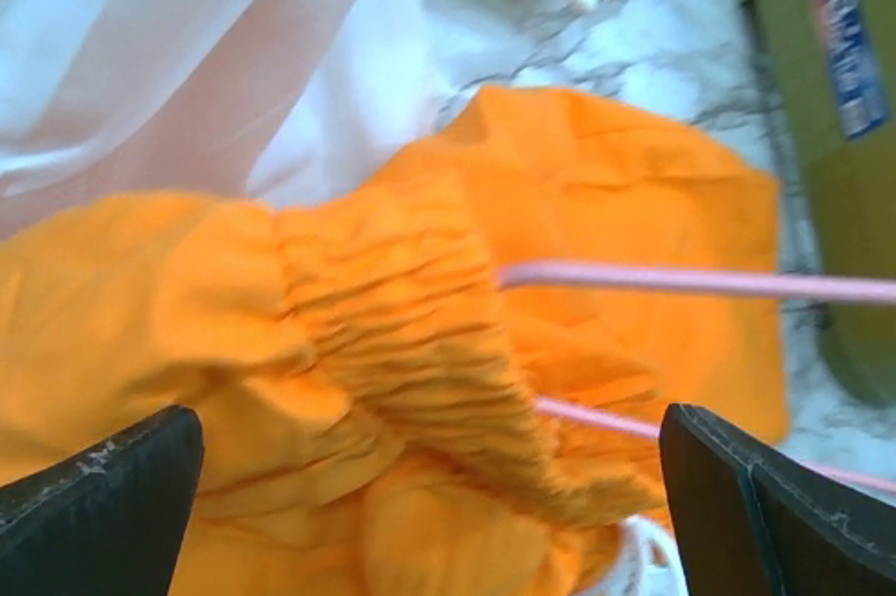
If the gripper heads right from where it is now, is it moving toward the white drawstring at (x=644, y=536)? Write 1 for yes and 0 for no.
1

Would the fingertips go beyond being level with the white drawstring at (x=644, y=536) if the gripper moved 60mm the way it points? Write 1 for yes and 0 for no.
0

